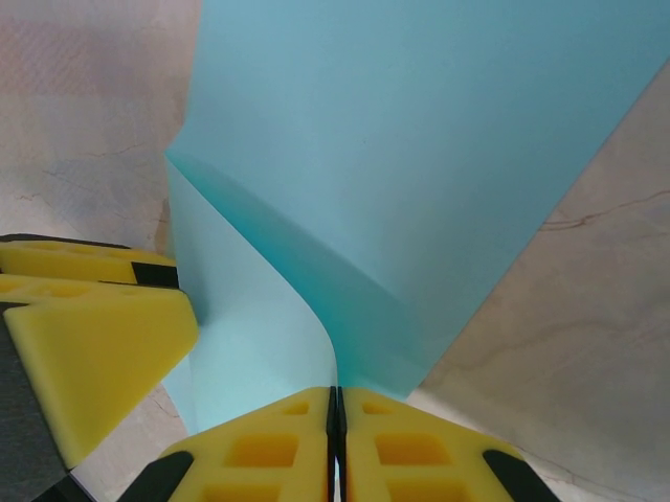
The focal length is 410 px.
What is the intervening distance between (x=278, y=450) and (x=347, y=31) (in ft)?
0.265

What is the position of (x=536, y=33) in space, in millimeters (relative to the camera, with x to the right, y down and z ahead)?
(33, -35, 65)

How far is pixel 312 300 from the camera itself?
10.8 centimetres

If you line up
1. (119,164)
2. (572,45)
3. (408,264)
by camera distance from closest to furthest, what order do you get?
(572,45) → (408,264) → (119,164)

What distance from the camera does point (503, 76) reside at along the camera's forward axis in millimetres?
69

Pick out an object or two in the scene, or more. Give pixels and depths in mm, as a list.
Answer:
- sheet [419,136]: 81 mm

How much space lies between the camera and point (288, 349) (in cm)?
11.3

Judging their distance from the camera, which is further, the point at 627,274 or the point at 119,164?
the point at 119,164

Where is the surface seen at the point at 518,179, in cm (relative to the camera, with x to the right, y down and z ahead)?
(3.3, -1.3, 7.3)

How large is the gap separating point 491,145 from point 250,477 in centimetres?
6.7

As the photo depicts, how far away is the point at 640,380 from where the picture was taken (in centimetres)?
7.0

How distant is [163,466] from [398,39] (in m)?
0.083

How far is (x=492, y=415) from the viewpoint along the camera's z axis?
0.089 metres

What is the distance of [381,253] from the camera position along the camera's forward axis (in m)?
0.094

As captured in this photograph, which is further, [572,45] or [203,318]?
[203,318]

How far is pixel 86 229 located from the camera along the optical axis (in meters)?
0.180

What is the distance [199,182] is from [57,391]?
6.4 cm

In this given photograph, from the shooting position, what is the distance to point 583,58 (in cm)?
6.2
